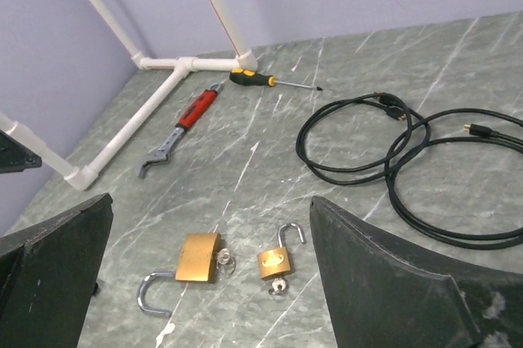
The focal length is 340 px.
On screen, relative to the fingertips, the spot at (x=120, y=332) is lower.
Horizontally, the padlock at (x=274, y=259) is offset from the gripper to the right.
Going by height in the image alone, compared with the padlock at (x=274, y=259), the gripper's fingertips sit higher.
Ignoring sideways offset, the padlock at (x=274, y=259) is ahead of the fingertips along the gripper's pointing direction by 8.3 centimeters.
